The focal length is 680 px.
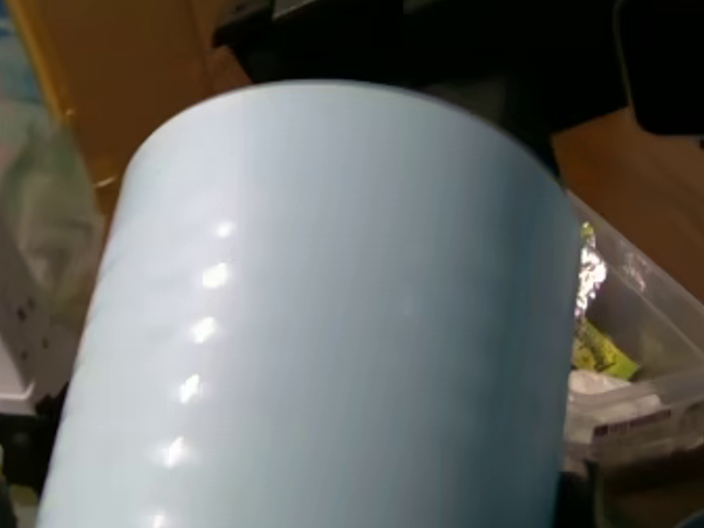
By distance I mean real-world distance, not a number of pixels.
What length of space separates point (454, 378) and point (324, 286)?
1.7 cm

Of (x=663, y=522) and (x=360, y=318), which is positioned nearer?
(x=360, y=318)

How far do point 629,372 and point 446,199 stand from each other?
1.896 feet

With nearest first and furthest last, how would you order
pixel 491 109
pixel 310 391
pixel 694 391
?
pixel 310 391 < pixel 491 109 < pixel 694 391

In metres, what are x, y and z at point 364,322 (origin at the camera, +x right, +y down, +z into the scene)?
(0.001, 0.006, 0.071)

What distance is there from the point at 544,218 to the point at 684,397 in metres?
0.462

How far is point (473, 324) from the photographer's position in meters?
0.076

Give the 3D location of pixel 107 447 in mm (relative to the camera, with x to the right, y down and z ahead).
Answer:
(-28, 21, 74)

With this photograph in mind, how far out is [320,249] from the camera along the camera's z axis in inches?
2.94

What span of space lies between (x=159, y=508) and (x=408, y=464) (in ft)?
0.084

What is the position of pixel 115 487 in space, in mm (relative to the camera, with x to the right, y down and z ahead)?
(-26, 24, 71)

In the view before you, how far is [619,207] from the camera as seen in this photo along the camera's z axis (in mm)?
824

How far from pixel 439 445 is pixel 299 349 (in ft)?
0.056

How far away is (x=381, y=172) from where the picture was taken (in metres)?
0.080

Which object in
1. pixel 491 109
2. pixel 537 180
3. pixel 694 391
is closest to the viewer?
pixel 537 180

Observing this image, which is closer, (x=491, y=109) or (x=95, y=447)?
(x=95, y=447)

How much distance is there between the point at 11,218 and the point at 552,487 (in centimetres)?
104.5

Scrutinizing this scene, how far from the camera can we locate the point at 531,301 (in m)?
0.084

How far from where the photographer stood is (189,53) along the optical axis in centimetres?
91.3

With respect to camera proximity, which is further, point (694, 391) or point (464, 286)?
point (694, 391)

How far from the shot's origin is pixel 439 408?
7.1 cm

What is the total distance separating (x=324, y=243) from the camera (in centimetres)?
7.5

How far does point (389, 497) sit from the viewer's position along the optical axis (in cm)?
6.6
